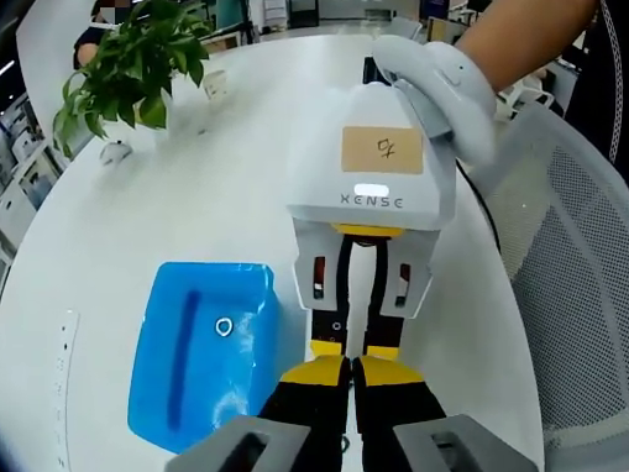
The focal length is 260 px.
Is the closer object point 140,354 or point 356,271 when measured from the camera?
point 140,354

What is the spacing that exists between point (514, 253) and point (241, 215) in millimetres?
370

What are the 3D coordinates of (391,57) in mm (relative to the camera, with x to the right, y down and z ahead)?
(27, -70, 81)

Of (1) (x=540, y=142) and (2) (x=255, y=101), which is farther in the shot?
(2) (x=255, y=101)

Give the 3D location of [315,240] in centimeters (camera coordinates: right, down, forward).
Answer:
(0.1, 0.2, 15.3)

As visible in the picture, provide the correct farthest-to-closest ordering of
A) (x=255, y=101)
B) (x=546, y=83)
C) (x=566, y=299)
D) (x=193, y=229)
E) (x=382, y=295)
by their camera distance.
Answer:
(x=546, y=83)
(x=255, y=101)
(x=193, y=229)
(x=566, y=299)
(x=382, y=295)

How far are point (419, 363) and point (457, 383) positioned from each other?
0.04m

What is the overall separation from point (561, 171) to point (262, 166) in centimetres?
42.2

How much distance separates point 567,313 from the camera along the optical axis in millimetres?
178

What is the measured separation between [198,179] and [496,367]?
1.542 feet

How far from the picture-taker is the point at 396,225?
0.09m

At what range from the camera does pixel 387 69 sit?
88 millimetres

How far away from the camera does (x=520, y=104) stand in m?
1.30

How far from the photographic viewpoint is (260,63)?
0.84 m

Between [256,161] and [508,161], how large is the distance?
37.7 centimetres

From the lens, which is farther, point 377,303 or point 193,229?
point 193,229

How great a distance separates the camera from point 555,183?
21.3 centimetres

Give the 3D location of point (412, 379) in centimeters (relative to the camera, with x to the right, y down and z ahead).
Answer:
(3.4, 5.2, 7.9)

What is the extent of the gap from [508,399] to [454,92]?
0.25m

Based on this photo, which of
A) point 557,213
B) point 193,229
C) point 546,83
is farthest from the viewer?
point 546,83

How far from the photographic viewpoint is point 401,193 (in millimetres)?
81

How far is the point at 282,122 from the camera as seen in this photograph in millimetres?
477

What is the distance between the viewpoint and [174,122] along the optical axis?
22.47 inches
